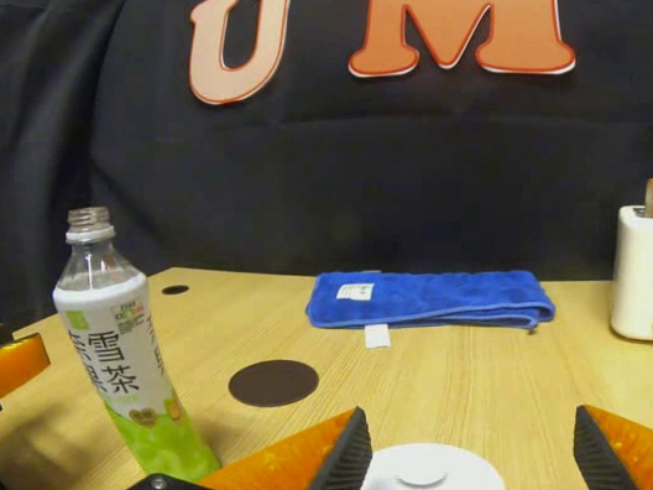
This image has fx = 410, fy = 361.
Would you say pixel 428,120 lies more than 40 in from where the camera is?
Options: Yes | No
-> No
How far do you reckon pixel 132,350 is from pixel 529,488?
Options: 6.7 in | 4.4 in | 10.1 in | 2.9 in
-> 10.1 in
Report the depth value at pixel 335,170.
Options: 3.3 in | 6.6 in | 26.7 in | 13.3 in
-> 26.7 in
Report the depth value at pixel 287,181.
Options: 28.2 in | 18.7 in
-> 28.2 in
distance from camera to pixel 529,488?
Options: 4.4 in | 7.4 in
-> 7.4 in
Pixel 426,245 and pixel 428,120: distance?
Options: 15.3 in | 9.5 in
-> 9.5 in
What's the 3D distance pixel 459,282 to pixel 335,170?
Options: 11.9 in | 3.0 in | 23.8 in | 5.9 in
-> 11.9 in
